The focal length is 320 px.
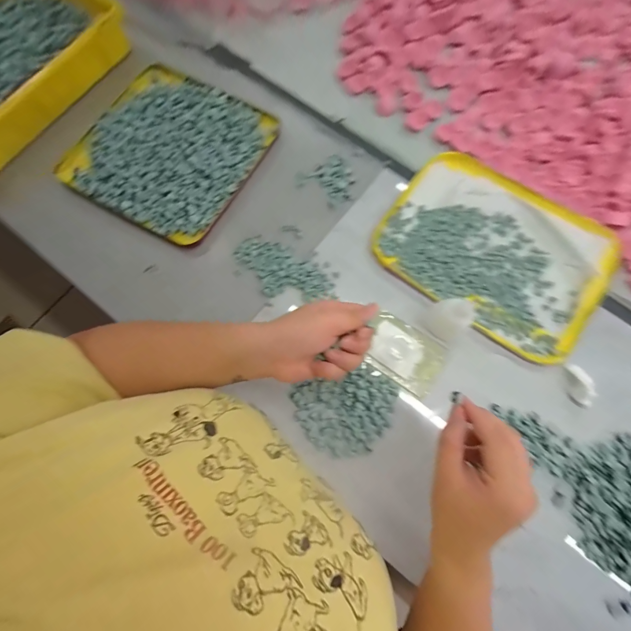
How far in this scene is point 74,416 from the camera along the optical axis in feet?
0.748

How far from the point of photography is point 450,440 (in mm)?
262

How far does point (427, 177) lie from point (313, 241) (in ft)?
0.599

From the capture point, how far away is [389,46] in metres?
0.509

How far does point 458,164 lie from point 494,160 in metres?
0.056

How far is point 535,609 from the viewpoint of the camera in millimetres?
332

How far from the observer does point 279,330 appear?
11.52 inches

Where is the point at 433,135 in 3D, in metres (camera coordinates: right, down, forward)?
(0.173, -0.266, 0.474)

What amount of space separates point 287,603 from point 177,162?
49.9 cm

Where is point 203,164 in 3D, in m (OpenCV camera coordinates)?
(-0.154, -0.209, 0.445)

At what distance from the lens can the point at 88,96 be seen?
20.46 inches

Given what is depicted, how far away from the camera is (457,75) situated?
0.495 m

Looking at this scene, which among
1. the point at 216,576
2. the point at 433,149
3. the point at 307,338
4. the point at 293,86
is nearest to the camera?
the point at 216,576

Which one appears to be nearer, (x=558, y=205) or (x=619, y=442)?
(x=619, y=442)

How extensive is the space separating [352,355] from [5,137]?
0.557 m

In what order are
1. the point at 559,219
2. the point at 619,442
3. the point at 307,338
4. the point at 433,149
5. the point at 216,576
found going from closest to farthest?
the point at 216,576, the point at 307,338, the point at 619,442, the point at 559,219, the point at 433,149

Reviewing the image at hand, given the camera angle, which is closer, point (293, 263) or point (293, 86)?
point (293, 263)

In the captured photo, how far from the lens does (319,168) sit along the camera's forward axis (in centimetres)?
46.6

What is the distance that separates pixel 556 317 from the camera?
40.5 centimetres

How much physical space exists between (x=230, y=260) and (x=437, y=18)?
515mm

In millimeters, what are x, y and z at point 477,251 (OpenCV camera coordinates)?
(213, -85, 425)

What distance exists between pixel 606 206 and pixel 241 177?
1.614 ft
